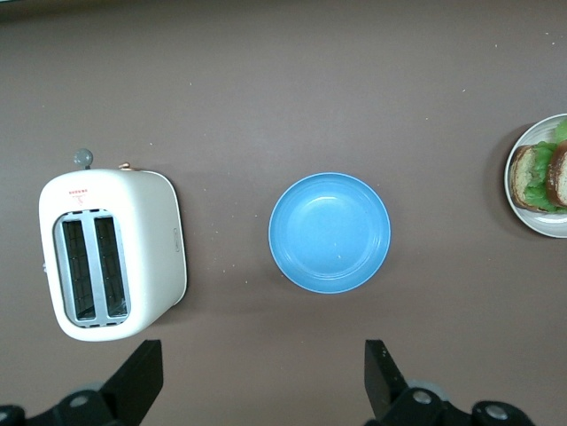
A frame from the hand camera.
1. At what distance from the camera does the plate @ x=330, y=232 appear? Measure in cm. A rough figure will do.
Its depth is about 57 cm.
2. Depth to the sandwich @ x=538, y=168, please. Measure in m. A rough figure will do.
Depth: 0.53 m.
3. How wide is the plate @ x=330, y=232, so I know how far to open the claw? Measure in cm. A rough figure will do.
20 cm or so.
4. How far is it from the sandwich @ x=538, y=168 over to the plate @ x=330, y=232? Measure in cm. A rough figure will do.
Just about 34 cm.
